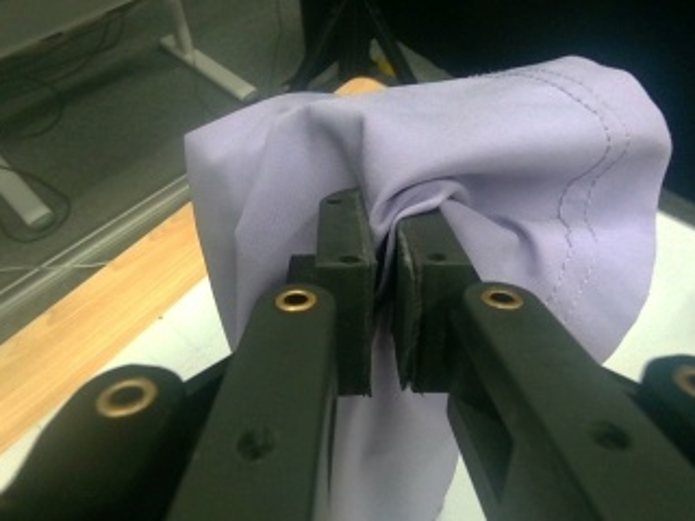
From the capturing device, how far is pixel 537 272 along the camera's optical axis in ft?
0.397

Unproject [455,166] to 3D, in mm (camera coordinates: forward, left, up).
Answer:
(107, -24, 21)

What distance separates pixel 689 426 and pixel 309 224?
0.089 meters

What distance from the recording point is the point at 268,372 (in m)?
0.062

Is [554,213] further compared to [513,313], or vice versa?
[554,213]

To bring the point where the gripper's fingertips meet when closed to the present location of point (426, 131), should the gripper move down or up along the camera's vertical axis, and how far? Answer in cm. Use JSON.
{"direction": "up", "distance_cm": 2.6}

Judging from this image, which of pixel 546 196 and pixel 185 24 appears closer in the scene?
pixel 546 196

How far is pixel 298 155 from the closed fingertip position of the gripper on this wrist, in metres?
0.033

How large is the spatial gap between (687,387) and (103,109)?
1.799m

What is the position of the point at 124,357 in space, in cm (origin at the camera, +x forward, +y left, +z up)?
(39.0, 18.4, -8.0)

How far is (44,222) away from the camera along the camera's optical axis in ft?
4.242

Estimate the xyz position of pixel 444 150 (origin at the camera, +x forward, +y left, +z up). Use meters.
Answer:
(0.107, -0.022, 0.025)

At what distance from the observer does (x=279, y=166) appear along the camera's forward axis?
123 millimetres

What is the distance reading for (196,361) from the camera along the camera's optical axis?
38.8cm

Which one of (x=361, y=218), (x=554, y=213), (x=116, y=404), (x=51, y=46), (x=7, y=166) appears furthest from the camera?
(x=51, y=46)

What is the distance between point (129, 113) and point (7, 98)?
435 millimetres

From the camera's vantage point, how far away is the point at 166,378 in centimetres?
6.4

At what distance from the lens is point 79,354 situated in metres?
0.407

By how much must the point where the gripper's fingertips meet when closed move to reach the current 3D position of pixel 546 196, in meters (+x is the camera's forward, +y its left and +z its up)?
(0.011, -0.046, 0.012)

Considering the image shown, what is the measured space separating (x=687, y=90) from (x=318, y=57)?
3.280ft

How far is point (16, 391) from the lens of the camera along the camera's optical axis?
0.391 meters

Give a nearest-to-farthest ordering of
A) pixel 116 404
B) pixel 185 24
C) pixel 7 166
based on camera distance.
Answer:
pixel 116 404 < pixel 7 166 < pixel 185 24

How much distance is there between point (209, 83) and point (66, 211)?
2.148ft

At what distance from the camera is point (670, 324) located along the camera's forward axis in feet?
1.346

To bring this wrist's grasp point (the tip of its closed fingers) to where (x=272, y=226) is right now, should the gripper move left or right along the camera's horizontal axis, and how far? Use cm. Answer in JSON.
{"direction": "left", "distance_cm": 2.4}

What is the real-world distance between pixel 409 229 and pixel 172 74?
1.812m
